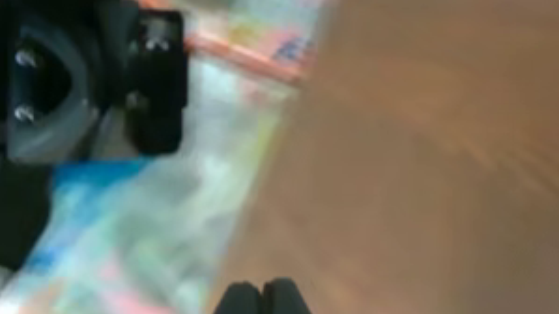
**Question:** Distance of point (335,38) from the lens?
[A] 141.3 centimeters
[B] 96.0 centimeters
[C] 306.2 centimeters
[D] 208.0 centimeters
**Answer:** [B]

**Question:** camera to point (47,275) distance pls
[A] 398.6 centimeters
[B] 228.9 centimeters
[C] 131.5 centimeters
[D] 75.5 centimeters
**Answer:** [C]

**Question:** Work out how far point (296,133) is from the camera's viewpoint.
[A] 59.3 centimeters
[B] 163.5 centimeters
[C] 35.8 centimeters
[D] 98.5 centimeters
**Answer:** [D]

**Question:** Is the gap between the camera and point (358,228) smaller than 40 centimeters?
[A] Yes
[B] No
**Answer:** [B]

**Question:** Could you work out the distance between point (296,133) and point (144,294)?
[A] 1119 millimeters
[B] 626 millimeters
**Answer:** [B]

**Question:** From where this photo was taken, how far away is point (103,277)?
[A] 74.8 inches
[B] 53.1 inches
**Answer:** [B]

